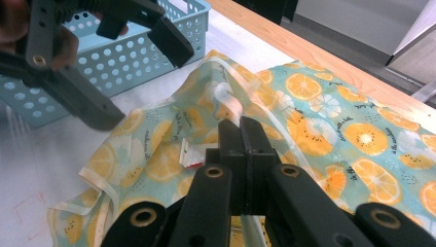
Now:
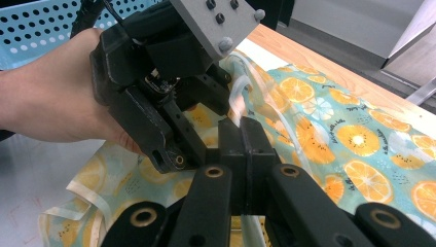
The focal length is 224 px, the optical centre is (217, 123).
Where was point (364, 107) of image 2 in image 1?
[372, 105]
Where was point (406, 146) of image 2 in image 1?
[416, 146]
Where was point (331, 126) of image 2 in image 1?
[338, 123]
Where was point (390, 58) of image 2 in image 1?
[395, 55]
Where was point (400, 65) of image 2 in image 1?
[405, 62]
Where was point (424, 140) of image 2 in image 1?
[433, 140]
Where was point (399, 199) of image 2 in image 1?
[407, 199]
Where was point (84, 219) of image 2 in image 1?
[90, 215]
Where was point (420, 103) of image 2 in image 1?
[424, 101]
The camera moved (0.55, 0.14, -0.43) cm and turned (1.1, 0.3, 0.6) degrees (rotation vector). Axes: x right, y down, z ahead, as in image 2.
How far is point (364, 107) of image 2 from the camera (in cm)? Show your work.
Match in image 1: (372, 105)
Lens distortion: small
Without the rotation = (372, 105) rotated by (-1.1, -0.3, -0.6) degrees = (370, 108)
Shift in x = 370 − 364 = 6 px, too small to triangulate
Estimated depth ≈ 30.2 cm
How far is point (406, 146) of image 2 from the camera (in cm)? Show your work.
Match in image 1: (416, 146)
Lens distortion: small
Without the rotation = (416, 146) rotated by (-1.1, -0.3, -0.6) degrees = (415, 148)
Shift in x = 415 − 406 = 9 px, too small to triangulate
Estimated depth ≈ 26.2 cm
